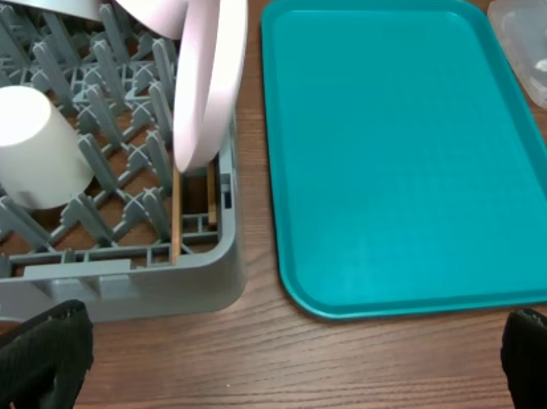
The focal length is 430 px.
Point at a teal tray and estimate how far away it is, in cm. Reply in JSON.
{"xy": [428, 225], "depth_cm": 42.4}
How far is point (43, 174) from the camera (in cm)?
32.8
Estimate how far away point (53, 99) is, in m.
0.447
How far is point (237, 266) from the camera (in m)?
0.328
